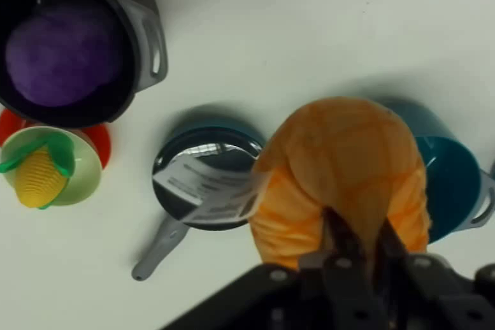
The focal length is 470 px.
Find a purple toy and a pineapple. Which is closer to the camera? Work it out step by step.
Purple toy: pixel (64, 55), depth ≈ 30.9 cm
Pineapple: pixel (339, 157), depth ≈ 16.9 cm
Depths: 16.9 < 30.9
Answer: pineapple
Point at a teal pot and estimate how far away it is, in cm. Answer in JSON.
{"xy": [451, 186], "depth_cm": 41.2}
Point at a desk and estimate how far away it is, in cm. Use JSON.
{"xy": [317, 23], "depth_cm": 38.1}
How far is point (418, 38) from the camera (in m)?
0.391
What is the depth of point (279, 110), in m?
0.421
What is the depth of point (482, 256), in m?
0.521
